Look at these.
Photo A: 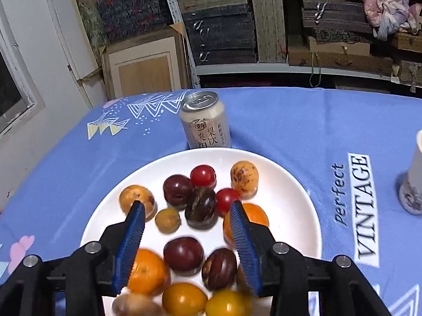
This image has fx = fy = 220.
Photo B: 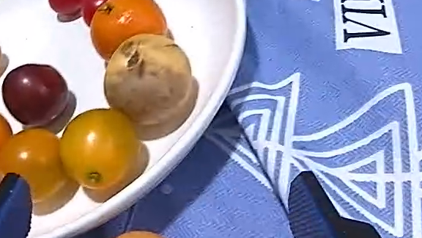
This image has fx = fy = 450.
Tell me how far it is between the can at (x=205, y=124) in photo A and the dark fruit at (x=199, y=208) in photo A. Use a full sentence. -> Between the can at (x=205, y=124) in photo A and the dark fruit at (x=199, y=208) in photo A, the distance is 11.4 cm.
